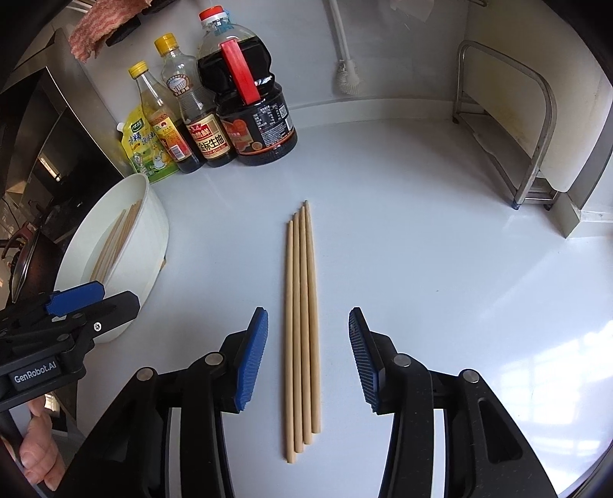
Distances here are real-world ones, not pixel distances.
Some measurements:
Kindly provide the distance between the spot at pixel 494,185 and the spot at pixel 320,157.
9.7 inches.

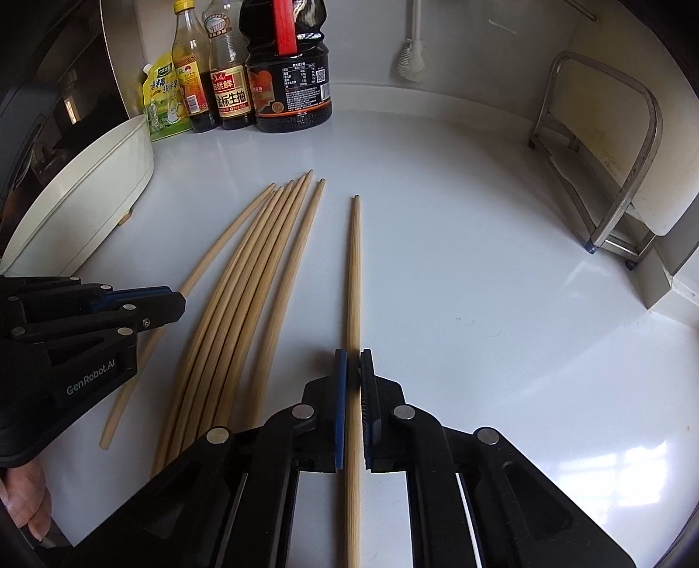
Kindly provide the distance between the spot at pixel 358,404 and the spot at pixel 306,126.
12.1 inches.

